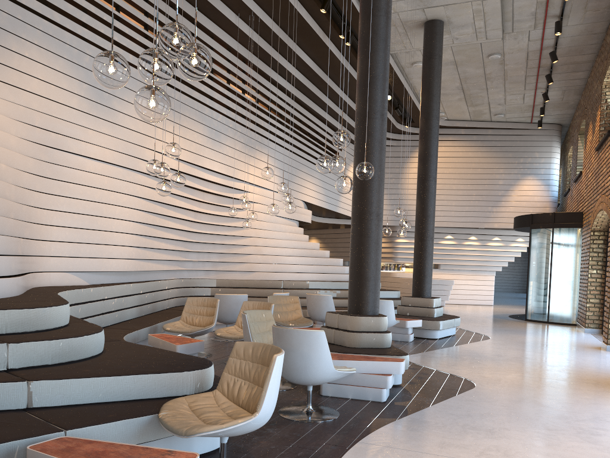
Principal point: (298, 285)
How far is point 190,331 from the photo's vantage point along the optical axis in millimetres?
6700

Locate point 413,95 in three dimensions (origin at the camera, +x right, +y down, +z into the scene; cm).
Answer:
(317, -528, 1460)

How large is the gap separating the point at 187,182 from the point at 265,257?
9.42 ft

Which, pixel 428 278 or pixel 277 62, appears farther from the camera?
pixel 277 62

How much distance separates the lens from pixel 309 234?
22.0m

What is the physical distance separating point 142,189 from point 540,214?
1019 centimetres

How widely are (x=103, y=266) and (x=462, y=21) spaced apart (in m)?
8.06

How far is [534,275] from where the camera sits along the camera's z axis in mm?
13503

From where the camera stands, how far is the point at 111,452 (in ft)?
8.06

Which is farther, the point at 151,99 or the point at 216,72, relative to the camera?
the point at 216,72

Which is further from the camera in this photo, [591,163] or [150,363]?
[591,163]

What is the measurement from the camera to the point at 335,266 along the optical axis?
12.3 metres

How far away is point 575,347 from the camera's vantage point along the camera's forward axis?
9113 millimetres

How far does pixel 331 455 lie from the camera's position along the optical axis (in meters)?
3.54

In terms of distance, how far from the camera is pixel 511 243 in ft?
61.2

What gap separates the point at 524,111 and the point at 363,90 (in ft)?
39.6

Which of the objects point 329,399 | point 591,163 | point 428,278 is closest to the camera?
point 329,399

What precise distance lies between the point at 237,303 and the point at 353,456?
16.8 feet

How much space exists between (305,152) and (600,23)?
679 centimetres

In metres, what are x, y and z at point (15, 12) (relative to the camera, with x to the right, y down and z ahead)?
(-3.01, -2.90, 5.57)

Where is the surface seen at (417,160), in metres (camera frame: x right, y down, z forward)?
(4.03, -4.25, 17.86)

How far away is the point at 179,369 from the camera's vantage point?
3.49 meters

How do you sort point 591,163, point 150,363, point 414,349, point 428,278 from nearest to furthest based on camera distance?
point 150,363 < point 414,349 < point 428,278 < point 591,163
